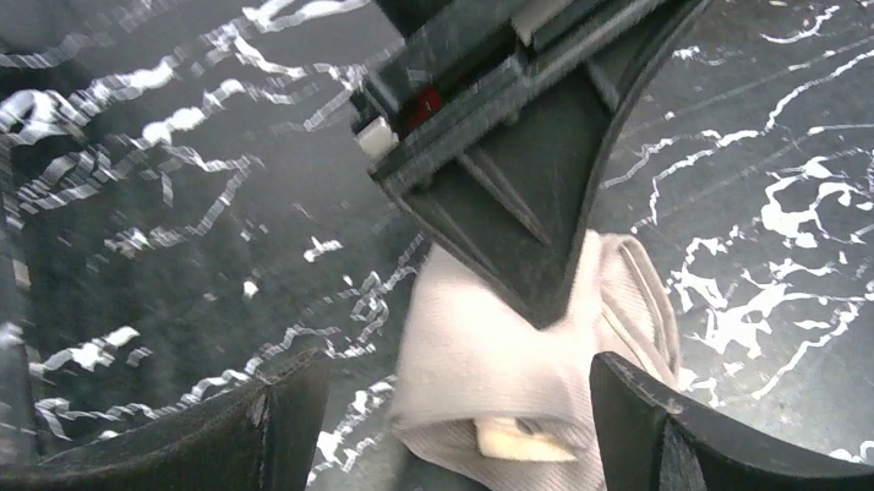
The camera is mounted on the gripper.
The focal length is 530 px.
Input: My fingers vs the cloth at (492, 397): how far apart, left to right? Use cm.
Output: Close to 1.0 cm to the right.
